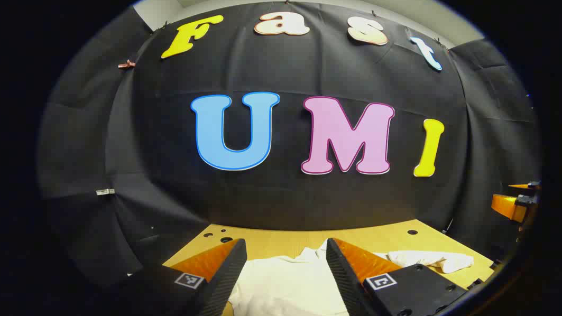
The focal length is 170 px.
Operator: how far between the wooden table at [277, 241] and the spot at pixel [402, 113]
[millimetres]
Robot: 788
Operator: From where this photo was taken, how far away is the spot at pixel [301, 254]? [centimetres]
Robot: 49.5
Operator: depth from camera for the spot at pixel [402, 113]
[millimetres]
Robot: 547
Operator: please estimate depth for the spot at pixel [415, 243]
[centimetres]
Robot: 44.1
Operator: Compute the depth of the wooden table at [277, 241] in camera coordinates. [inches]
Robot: 23.9
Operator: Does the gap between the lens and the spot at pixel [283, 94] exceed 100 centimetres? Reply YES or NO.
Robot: NO.
